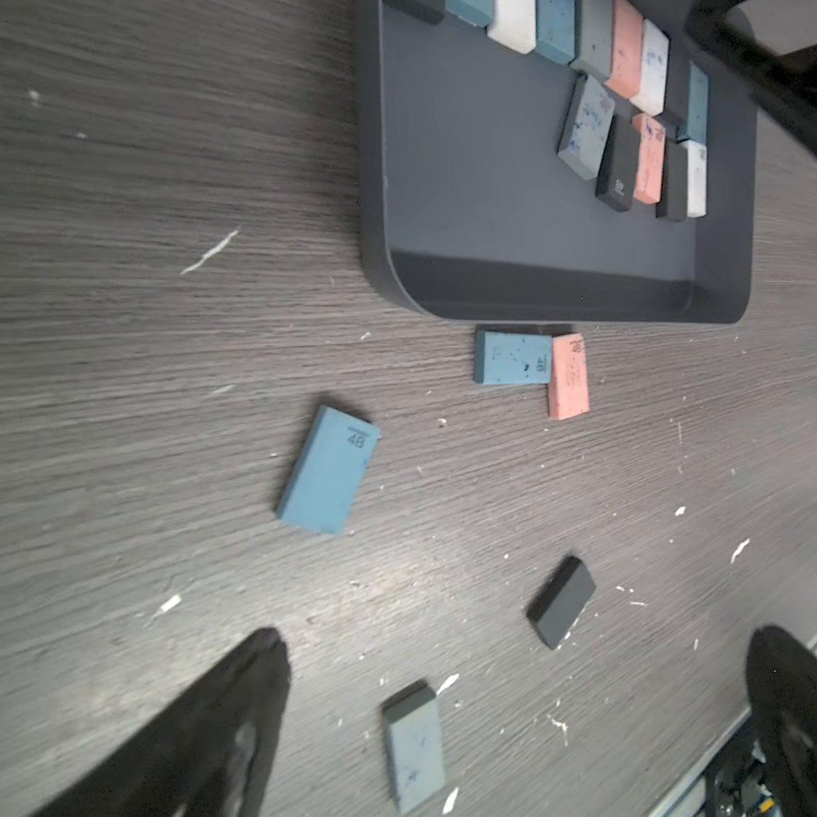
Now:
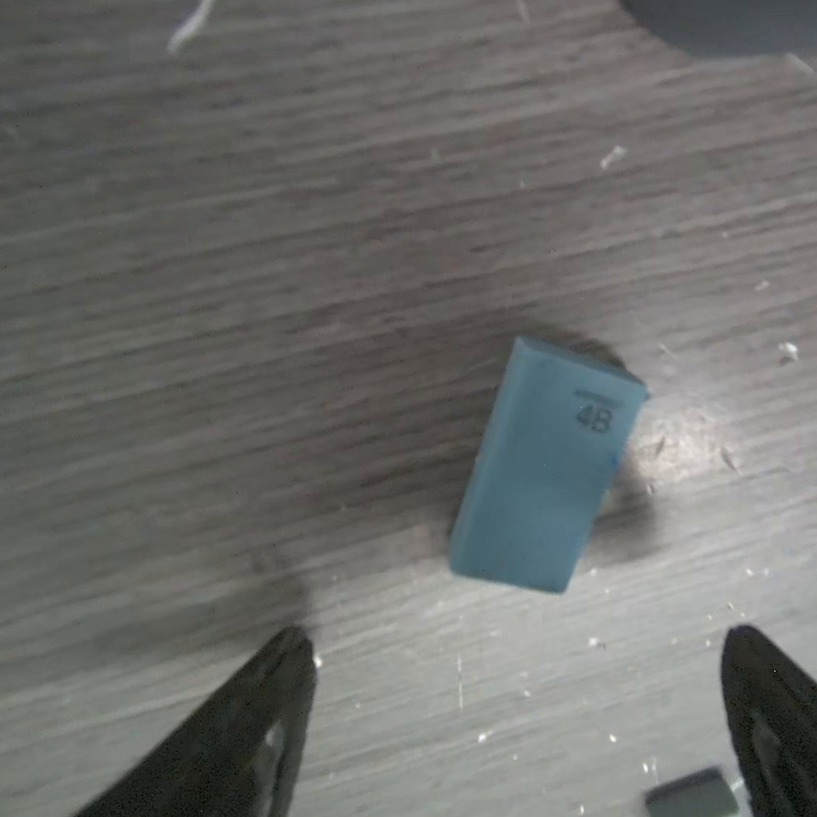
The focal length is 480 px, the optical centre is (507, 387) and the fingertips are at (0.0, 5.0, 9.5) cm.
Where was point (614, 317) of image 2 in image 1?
[365, 400]
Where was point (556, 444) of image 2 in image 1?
[337, 452]
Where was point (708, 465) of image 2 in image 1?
[409, 475]
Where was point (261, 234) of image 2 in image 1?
[204, 349]
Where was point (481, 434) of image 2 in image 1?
[299, 452]
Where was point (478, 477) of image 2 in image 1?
[298, 469]
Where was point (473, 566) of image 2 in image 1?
[291, 520]
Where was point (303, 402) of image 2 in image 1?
[206, 430]
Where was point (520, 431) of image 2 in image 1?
[321, 446]
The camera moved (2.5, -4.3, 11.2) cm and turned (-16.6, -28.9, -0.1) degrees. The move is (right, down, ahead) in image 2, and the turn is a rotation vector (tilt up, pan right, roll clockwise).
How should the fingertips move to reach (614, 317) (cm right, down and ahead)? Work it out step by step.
Same point in image 1: (365, 400)
Lens distortion: small, but non-square pixels can throw off triangulation
Depth ≈ 9.1 cm
Right of the camera = (x - centre x) * depth / focal length = (614 - 507) * 9.1 / 480 = 2.0 cm
Down from the camera = (y - centre y) * depth / focal length = (317 - 387) * 9.1 / 480 = -1.3 cm
Offset = (right, down, depth) - fingertips = (2.0, -1.3, 9.1) - (0.0, 5.0, 9.5) = (2.0, -6.3, -0.4) cm
Would closing now pinch that exact spot? no
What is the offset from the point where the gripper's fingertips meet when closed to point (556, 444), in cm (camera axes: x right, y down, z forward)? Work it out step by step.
Same point in image 1: (337, 452)
Lens distortion: small
Corrected for the turn = (337, 452) rotated by (16.6, 28.9, 0.1) degrees = (588, 309)
Shift in y = 309 - 444 = -135 px
Pixels from centre = 309 - 387 = -78 px
Depth = (focal length * move down - pixels from centre * move ahead) / shift = (480 * (-4.3) - (-78) * 11.2) / (-135) = (-2064 - (-873.6)) / (-135) = -1190.4 / (-135) = 8.8 cm
Right of the camera = (x - centre x) * depth / focal length = (556 - 507) * 8.8 / 480 = 0.9 cm
Down from the camera = (y - centre y) * depth / focal length = (444 - 387) * 8.8 / 480 = 1.0 cm
Offset = (right, down, depth) - fingertips = (0.9, 1.0, 8.8) - (0.0, 5.0, 9.5) = (0.9, -4.0, -0.7) cm
Would closing now pinch that exact spot? no
